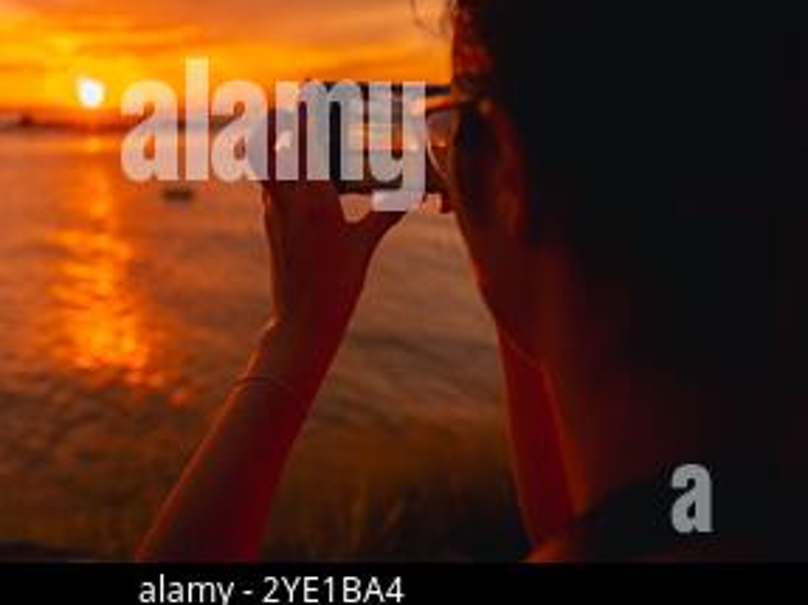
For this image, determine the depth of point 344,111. 90.4 cm, roughly.
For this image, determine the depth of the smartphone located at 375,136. 88.5 cm, roughly.
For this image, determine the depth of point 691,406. 62.2 cm, roughly.
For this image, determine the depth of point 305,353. 85.0 cm, roughly.
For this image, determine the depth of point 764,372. 60.9 cm, roughly.
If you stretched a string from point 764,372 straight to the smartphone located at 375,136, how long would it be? ~35.7 cm
